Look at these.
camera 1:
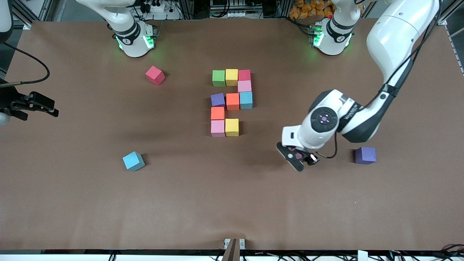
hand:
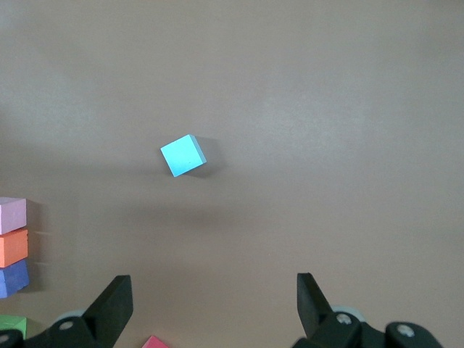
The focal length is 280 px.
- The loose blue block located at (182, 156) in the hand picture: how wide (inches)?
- Around 2.6 in
